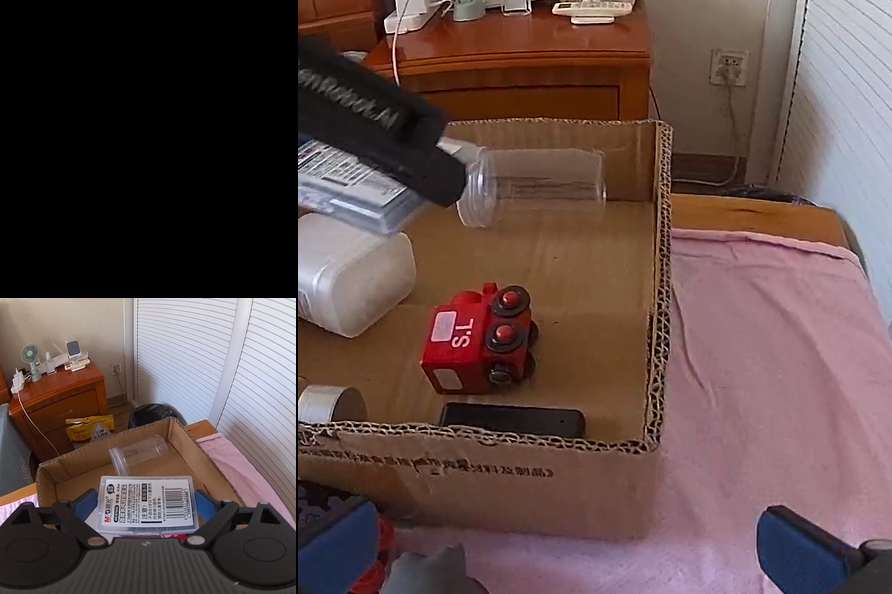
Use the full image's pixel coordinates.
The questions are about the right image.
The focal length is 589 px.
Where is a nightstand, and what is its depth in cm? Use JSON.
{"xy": [528, 59], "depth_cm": 80.2}
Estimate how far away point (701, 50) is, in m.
1.14
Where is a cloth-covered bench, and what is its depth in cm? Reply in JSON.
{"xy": [787, 383], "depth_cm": 30.2}
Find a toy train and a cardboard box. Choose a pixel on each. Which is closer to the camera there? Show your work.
Toy train: at (484, 339), depth ≈ 27.3 cm
Cardboard box: at (464, 461), depth ≈ 20.5 cm
Compare the depths: 20.5 < 27.3
Closer: cardboard box
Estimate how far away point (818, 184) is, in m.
1.02
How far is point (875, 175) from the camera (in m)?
0.76
